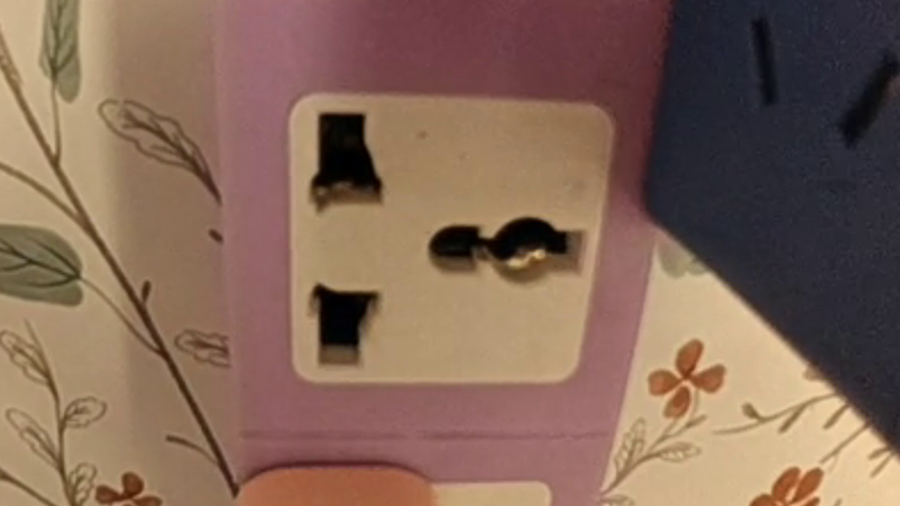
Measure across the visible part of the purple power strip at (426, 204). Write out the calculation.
Actual size ~ 4.4 cm
Opposite edges: (223, 204), (640, 204)
Size in the image = 640 - 223 = 417 px
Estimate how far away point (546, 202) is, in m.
0.08
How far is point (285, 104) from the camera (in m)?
0.08
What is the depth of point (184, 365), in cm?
12.5
